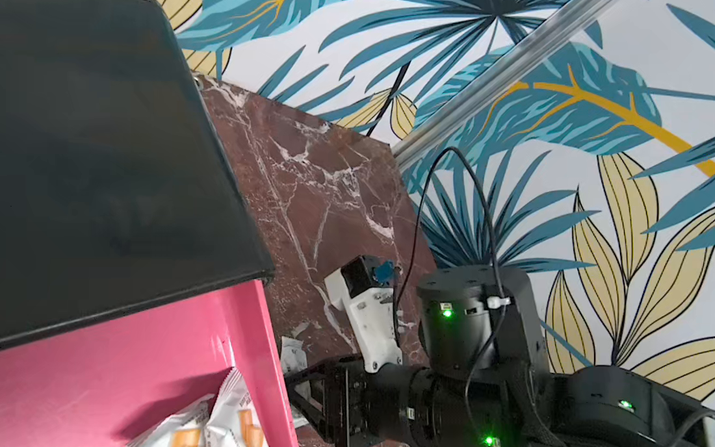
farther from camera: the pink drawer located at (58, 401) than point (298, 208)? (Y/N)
N
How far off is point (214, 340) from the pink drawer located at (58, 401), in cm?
Just about 9.4 cm.
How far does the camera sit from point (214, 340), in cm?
Point (214, 340) sits about 25.8 cm away.
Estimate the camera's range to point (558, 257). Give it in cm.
I'd say 73.8 cm.
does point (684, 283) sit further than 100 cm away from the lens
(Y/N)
N
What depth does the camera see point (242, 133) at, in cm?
Somewhere near 57.8 cm.
